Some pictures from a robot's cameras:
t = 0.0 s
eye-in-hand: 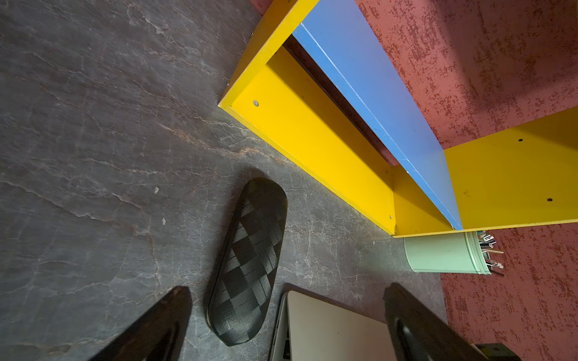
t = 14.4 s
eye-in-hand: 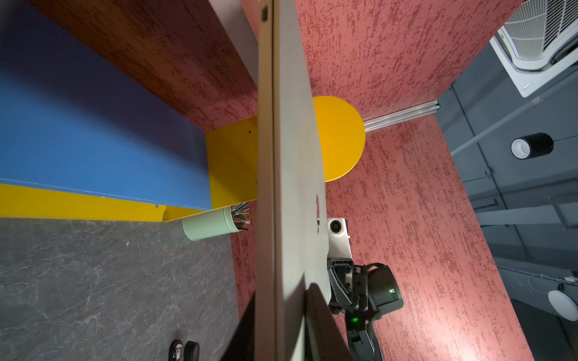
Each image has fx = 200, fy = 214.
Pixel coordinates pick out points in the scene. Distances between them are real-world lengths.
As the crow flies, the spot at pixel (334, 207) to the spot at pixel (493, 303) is 0.59 metres.
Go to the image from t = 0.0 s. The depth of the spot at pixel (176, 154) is 0.22 metres.
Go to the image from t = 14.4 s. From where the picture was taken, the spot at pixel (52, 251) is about 0.31 metres away.
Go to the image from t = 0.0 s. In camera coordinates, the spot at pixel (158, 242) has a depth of 0.19 metres.
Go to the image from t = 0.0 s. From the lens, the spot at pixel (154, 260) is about 0.18 metres away.
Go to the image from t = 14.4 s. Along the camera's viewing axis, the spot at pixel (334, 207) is 0.85 metres out.
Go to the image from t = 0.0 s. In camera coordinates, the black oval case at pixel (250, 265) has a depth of 0.20 metres.
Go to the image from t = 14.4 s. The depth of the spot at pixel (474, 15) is 0.45 metres.
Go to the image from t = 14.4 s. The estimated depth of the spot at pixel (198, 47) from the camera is 0.40 metres.
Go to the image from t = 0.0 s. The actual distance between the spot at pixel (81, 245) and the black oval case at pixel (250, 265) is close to 0.13 metres.
